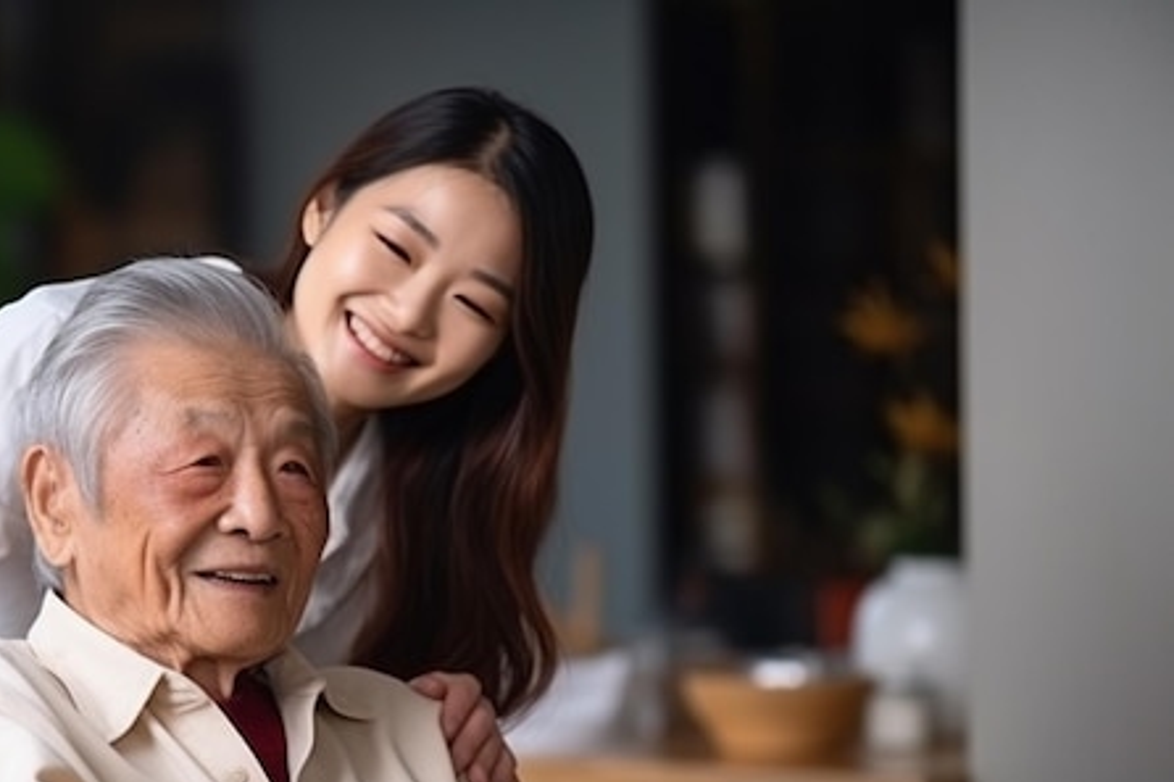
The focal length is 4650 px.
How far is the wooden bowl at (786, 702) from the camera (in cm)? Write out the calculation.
Edges: (680, 694), (871, 688)
Real size ≈ 22.4 cm
Apparent size = √((871 − 680)² + (694 − 688)²) = 191 px
Depth = focal length × real size ÷ apparent size = 4650 × 22.4 ÷ 191 = 545.3 cm
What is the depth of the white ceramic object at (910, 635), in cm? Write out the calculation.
Edges: (943, 558), (938, 735)
Real size ≈ 22.5 cm
Apparent size = √((943 − 938)² + (735 − 558)²) = 177 px
Depth = focal length × real size ÷ apparent size = 4650 × 22.5 ÷ 177 = 591.1 cm
